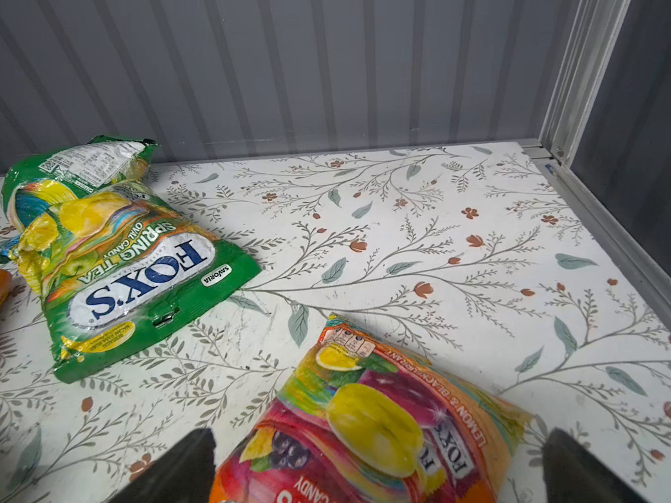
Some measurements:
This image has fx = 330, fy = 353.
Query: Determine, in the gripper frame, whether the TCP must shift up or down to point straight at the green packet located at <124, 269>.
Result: down
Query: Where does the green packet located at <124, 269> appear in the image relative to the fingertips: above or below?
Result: above
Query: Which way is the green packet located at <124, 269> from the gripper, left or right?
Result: left
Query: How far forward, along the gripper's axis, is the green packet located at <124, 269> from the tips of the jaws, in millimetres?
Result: about 144 millimetres
